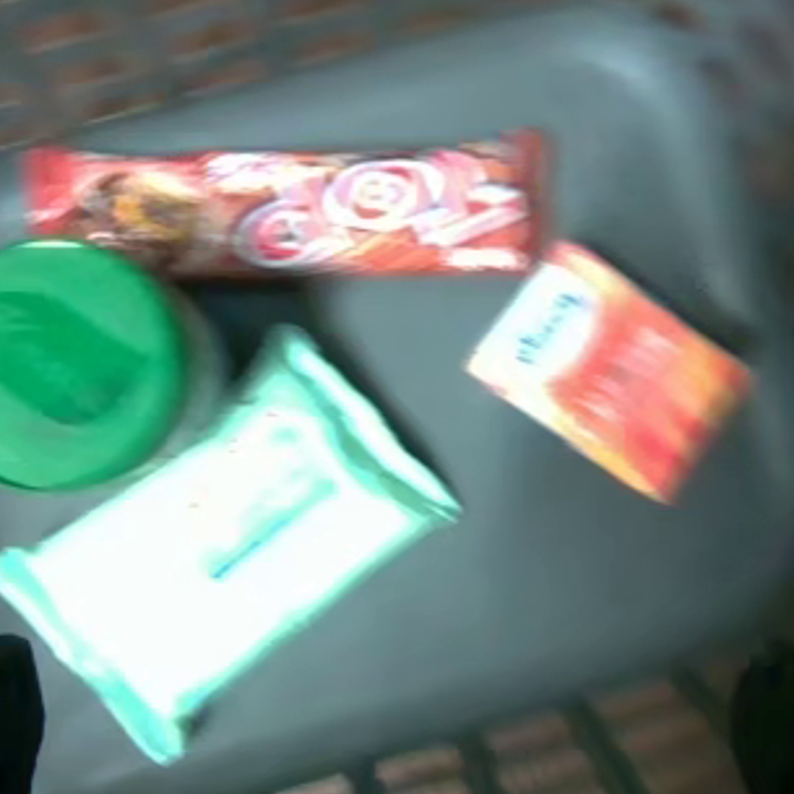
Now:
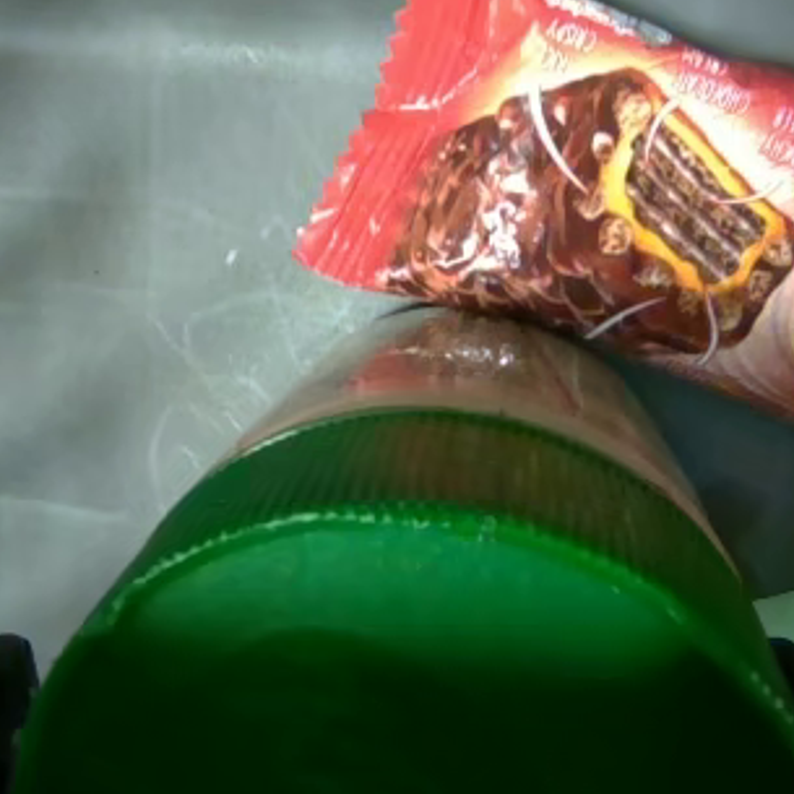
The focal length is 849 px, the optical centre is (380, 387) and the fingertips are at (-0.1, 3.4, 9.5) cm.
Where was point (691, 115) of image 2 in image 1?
[150, 178]
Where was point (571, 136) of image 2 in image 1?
[106, 200]
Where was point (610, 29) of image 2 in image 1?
[108, 160]
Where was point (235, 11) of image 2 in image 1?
out of view
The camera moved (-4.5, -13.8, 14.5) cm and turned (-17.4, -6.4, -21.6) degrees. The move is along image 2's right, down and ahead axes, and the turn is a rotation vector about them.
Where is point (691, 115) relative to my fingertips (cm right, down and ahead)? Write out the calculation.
In image 1: (150, 178)
Lens distortion: small
With the camera's turn undone = (150, 178) rotated by (17.4, 6.4, 21.6) degrees = (378, -180)
Shift in x = 378 - 691 = -313 px
Pixels from centre = 378 - 380 = -2 px
Depth = (focal length × move right - pixels from centre × move ahead) / shift = (849 × (-4.5) - (-2) × 14.5) / (-313) = (-3820.5 - (-29)) / (-313) = -3791.5 / (-313) = 12.1 cm
Right of the camera = (x - centre x) × depth / focal length = (691 - 380) × 12.1 / 849 = 4.4 cm
Down from the camera = (y - centre y) × depth / focal length = (115 - 387) × 12.1 / 849 = -3.9 cm
Offset = (right, down, depth) - fingertips = (4.4, -3.9, 12.1) - (-0.1, 3.4, 9.5) = (4.5, -7.3, 2.6) cm
Between the fingers? no
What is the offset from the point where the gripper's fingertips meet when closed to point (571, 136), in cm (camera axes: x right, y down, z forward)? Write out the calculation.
In image 1: (106, 200)
Lens distortion: small
With the camera's turn undone = (106, 200) rotated by (17.4, 6.4, 21.6) degrees = (324, -170)
Shift in y = -170 - 136 = -306 px
Pixels from centre = -170 - 387 = -557 px
Depth = (focal length × move down - pixels from centre × move ahead) / shift = (849 × (-13.8) - (-557) × 14.5) / (-306) = (-11716.2 - (-8076.5)) / (-306) = -3639.7 / (-306) = 11.9 cm
Right of the camera = (x - centre x) × depth / focal length = (571 - 380) × 11.9 / 849 = 2.7 cm
Down from the camera = (y - centre y) × depth / focal length = (136 - 387) × 11.9 / 849 = -3.5 cm
Offset = (right, down, depth) - fingertips = (2.7, -3.5, 11.9) - (-0.1, 3.4, 9.5) = (2.8, -6.9, 2.4) cm
Between the fingers? no
